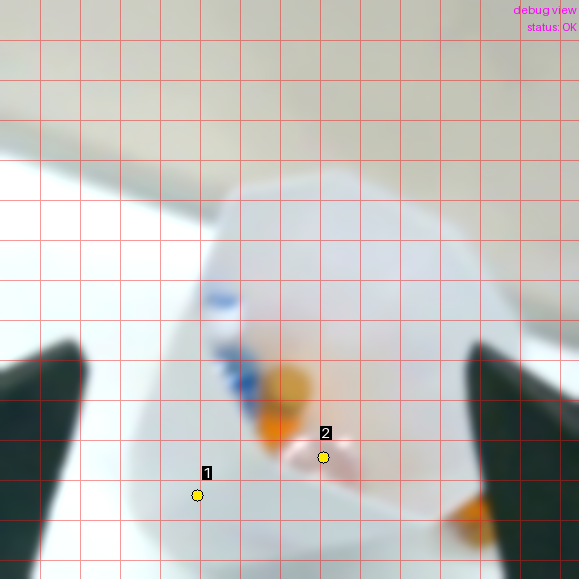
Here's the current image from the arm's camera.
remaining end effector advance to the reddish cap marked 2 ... 14.7 centimeters
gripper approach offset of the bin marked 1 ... 6.7 centimeters
